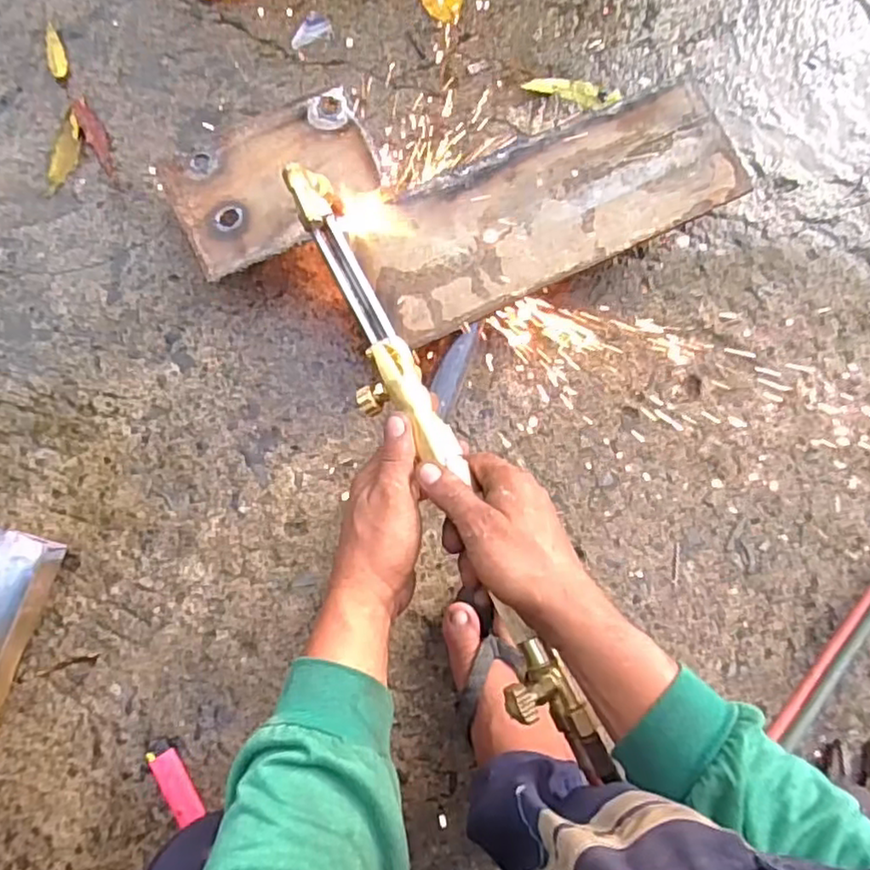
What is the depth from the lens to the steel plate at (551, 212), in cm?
60.8
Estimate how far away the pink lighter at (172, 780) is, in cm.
54.8
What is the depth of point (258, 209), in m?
0.597
